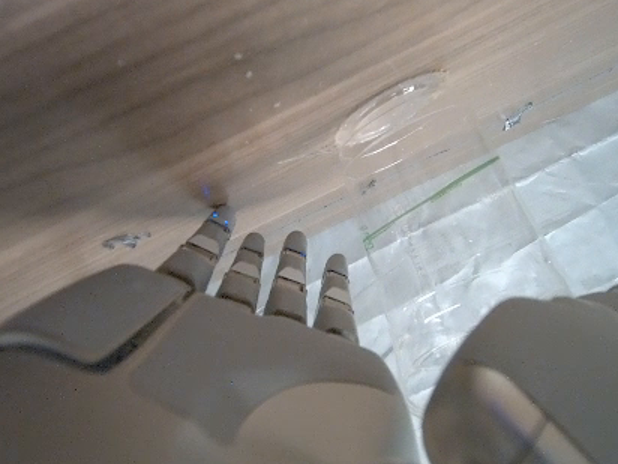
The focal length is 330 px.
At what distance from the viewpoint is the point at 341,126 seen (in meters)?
0.155

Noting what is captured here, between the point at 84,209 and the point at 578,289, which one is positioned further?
the point at 578,289

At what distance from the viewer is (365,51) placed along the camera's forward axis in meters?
0.106

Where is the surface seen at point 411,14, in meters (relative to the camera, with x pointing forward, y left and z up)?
(0.098, -0.030, 0.059)

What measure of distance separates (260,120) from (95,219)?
0.079 m

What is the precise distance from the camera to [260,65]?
90 millimetres

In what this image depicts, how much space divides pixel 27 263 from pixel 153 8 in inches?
5.55

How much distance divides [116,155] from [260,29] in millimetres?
56

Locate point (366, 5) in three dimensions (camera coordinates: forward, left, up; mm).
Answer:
(86, -15, 53)

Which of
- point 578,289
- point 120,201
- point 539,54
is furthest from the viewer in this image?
point 578,289

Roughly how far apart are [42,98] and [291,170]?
0.129 meters

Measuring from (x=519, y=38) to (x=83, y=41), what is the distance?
0.563 ft

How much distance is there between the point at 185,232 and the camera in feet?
0.697

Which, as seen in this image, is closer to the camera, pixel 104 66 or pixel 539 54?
pixel 104 66

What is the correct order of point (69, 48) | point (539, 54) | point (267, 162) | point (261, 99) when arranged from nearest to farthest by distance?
1. point (69, 48)
2. point (261, 99)
3. point (267, 162)
4. point (539, 54)

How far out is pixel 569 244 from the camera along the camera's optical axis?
0.584 m

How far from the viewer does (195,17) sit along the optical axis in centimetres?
6.7

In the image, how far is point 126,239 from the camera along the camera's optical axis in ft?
0.582

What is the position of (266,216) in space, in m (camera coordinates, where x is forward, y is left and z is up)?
(0.277, 0.035, 0.011)

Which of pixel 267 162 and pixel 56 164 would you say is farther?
pixel 267 162

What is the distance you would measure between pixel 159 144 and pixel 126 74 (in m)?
0.034

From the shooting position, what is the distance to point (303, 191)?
25.6 cm

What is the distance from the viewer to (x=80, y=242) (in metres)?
0.153
